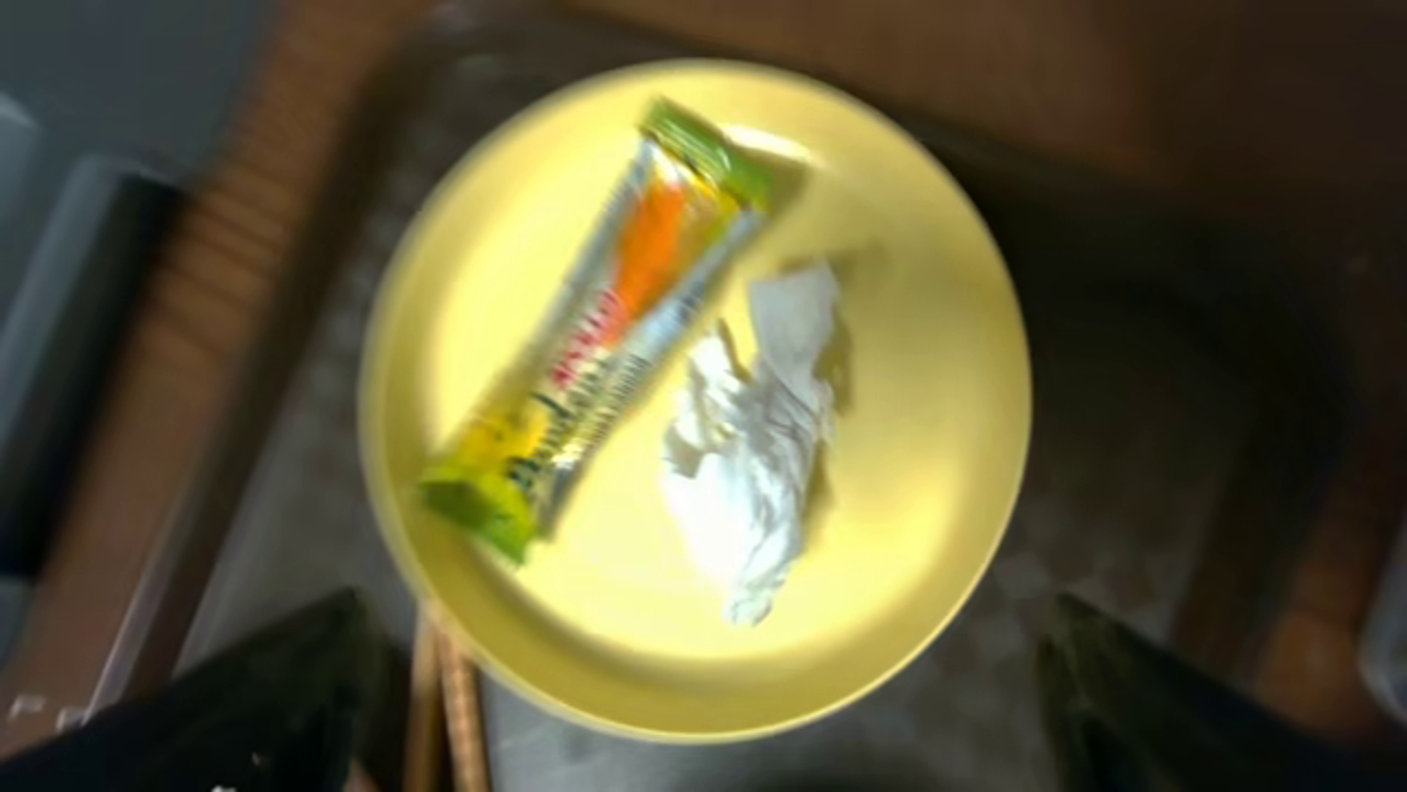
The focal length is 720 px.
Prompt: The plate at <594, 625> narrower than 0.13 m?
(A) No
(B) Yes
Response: A

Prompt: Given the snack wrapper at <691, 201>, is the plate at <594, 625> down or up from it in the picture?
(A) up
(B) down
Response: B

